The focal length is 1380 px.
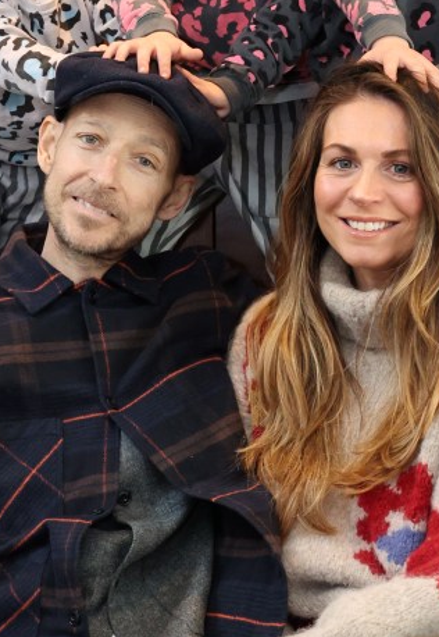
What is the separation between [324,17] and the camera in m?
2.24

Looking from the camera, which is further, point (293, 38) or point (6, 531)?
point (293, 38)

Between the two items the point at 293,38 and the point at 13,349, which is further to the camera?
the point at 293,38

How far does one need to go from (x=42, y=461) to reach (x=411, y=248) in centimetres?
56

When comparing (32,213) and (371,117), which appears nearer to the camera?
(371,117)

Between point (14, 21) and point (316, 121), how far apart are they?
2.16 feet

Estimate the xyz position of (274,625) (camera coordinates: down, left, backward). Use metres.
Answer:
(0.39, -0.07, -1.75)

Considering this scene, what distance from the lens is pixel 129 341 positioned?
188 cm

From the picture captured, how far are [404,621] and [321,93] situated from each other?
74 cm

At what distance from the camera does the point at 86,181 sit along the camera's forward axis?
6.11 ft

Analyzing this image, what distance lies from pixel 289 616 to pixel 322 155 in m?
0.62

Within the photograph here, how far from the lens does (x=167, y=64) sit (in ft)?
6.30

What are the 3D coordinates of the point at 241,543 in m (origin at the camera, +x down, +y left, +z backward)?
(0.29, -0.03, -1.82)

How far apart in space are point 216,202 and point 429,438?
825mm

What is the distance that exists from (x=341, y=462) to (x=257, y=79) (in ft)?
2.15

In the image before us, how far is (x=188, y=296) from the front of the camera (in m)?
1.96

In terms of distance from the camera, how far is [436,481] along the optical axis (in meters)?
1.68

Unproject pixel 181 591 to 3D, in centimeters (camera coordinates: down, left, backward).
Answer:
(36, 5, -182)

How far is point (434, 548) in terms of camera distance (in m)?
1.62

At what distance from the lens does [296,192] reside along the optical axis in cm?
191

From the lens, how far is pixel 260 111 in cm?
238
